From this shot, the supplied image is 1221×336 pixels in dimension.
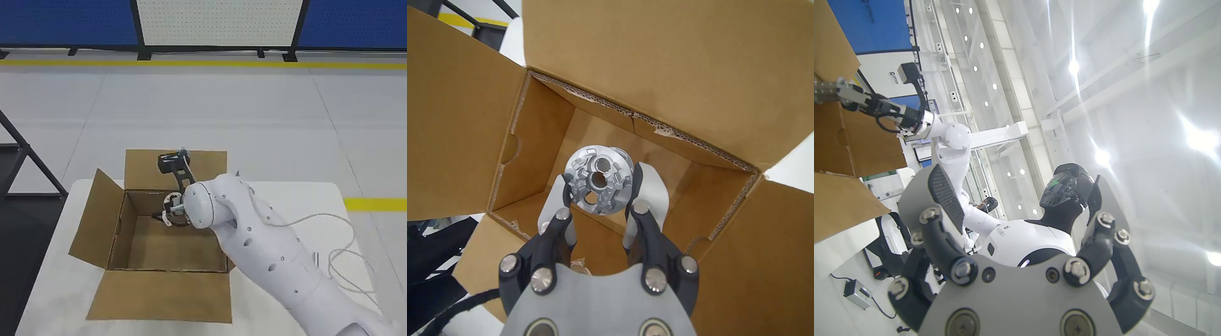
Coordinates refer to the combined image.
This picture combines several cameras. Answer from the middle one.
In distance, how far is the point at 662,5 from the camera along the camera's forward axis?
11.1cm

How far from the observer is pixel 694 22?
0.107 metres

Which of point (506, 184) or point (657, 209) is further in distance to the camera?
point (506, 184)

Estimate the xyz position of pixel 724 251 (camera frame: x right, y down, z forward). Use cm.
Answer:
(12.7, 9.1, 15.7)

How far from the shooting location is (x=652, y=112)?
16.4 cm

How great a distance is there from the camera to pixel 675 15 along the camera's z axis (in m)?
0.109

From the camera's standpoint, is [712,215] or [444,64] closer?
[444,64]

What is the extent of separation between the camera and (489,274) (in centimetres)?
22.1

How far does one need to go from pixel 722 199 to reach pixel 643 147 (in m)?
0.170

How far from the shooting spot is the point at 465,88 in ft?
0.520

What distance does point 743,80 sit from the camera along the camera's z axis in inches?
4.55

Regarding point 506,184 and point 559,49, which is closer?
point 559,49

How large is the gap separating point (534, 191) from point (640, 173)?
0.303 m

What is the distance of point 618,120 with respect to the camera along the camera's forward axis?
245 millimetres

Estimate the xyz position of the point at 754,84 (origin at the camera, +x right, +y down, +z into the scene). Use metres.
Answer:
(0.121, -0.067, 0.113)

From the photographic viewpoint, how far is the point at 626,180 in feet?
0.365

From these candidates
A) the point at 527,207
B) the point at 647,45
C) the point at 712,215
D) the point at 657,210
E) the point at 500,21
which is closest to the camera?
the point at 657,210

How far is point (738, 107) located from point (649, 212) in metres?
0.130

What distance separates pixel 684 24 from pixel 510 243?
33.0 centimetres

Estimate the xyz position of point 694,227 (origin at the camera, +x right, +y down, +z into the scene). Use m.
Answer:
(0.128, 0.089, 0.220)

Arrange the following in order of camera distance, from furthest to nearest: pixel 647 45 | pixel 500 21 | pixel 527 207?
pixel 500 21 > pixel 527 207 > pixel 647 45

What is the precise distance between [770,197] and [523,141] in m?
0.319

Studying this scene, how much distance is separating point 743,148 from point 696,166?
155mm
